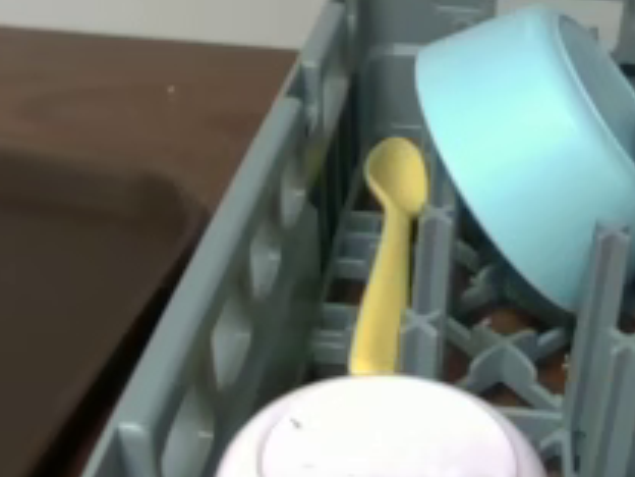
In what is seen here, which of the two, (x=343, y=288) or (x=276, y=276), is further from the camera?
(x=343, y=288)

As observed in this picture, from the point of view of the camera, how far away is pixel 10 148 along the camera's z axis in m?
0.507

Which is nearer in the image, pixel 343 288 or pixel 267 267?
pixel 267 267

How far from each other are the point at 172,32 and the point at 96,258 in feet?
0.808

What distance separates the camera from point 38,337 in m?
0.393

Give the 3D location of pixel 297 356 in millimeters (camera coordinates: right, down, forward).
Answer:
(-5, 39, 340)

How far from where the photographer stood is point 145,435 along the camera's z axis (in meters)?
0.209

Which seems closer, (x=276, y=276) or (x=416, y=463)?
(x=416, y=463)

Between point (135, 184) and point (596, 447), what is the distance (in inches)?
10.99

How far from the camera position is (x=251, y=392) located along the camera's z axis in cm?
28.4

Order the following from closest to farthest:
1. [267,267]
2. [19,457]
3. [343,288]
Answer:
[267,267]
[19,457]
[343,288]

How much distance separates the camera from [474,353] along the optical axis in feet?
1.191

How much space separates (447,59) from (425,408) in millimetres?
191

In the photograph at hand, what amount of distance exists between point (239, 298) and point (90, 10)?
0.418m

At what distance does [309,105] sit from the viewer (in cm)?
35.5

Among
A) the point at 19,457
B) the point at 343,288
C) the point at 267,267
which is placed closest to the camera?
the point at 267,267

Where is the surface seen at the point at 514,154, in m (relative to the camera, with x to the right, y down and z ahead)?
(0.064, -0.027, 0.315)

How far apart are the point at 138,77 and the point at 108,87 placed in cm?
2.1

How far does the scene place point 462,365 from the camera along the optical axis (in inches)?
14.24

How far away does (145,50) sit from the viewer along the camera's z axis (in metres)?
0.631

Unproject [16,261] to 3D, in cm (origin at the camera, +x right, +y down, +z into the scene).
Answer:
(-12.3, 0.9, 43.5)

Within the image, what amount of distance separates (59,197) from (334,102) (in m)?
0.154

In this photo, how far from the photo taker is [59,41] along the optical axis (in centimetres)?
63.9
